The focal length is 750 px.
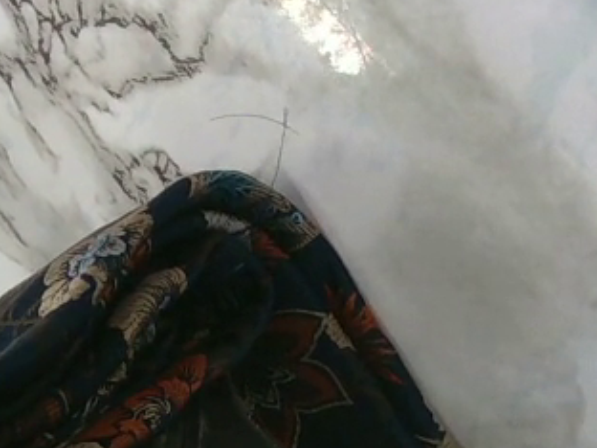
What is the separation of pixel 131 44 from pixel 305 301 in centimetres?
6.1

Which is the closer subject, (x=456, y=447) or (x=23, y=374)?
(x=23, y=374)

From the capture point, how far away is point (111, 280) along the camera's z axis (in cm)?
10.7

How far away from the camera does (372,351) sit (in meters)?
0.137

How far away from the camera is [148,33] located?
0.144 m

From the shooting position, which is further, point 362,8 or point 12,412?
point 362,8

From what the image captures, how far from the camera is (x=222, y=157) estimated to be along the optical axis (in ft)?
0.475

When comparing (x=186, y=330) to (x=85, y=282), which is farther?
(x=186, y=330)

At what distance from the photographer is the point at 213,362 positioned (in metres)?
0.120

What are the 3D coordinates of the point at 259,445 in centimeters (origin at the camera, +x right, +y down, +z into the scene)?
(-0.5, 2.8, 9.5)

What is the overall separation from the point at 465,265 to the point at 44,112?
95 millimetres

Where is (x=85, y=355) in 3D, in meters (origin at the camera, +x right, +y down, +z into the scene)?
(-0.029, 0.018, 0.100)

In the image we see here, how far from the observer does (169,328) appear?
0.395 ft

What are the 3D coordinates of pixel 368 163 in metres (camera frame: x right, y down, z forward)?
(0.012, -0.010, 0.131)

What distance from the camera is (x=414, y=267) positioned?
133 mm

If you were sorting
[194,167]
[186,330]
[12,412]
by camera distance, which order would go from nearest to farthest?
[12,412] → [186,330] → [194,167]

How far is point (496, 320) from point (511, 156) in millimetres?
28

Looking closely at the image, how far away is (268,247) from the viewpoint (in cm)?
13.3

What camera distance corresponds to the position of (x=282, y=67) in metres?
0.134

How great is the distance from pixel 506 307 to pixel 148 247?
60mm

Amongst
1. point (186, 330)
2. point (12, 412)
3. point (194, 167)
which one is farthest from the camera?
point (194, 167)

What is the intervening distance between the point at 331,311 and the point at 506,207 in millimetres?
35

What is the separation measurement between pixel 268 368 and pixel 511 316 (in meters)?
0.042
